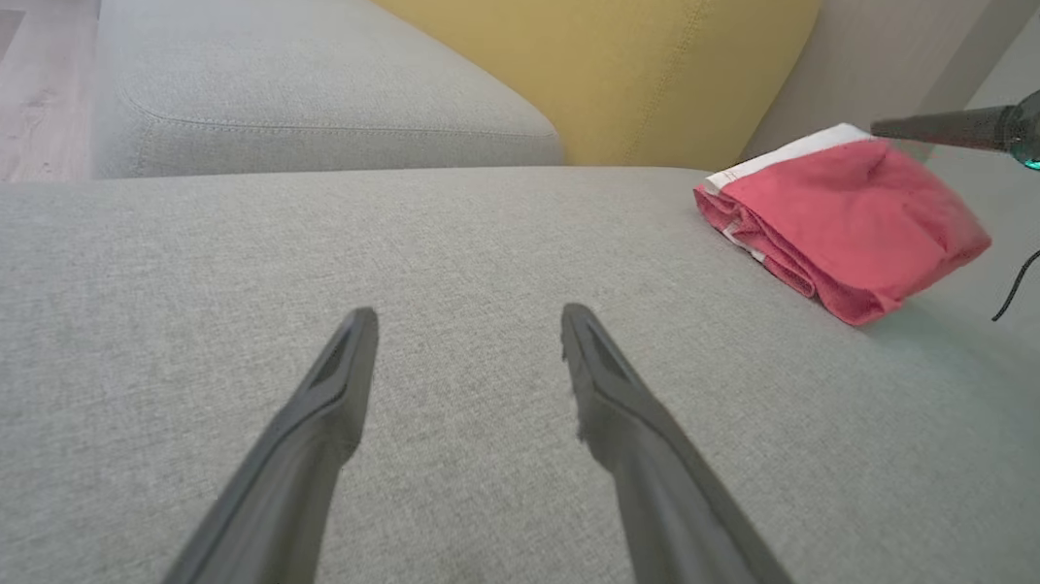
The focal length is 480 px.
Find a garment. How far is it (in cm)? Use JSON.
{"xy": [844, 221], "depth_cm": 32.4}
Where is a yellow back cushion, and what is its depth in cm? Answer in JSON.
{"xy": [584, 27], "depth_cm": 69.3}
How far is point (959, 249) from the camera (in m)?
0.29
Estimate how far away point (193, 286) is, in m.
0.19
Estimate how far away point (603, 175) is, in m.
0.46
